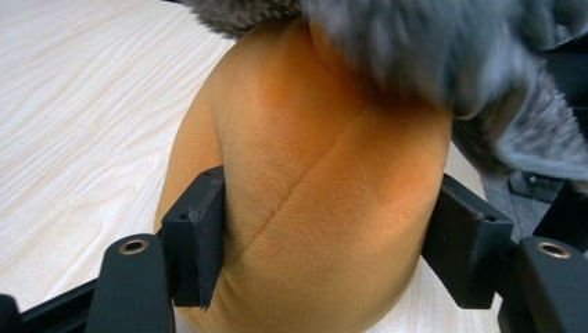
quick q: the orange plush ball at (x=326, y=188) under 6.1 inches from the cam? Answer yes or no.

Yes.

What's the camera depth reading for the spot at (x=193, y=246) (inches)?

Approximately 2.6 inches.

What is the true 3D distance from the orange plush ball at (x=326, y=188) to the spot at (x=380, y=47) (inches)?

Estimated: 1.3 inches.

Work out how far the spot at (x=447, y=265) is from the camera's viewpoint. Use inches.

3.1 inches, roughly.

How far does the spot at (x=193, y=246) sit from the spot at (x=215, y=215) (inches)?

approx 0.5 inches

Kindly provide the distance between the spot at (x=386, y=43) and the spot at (x=433, y=172). Use inches.

Approximately 1.3 inches.

From where this photo was taken, how far away is the spot at (x=433, y=172) (inches)?

2.9 inches, roughly.

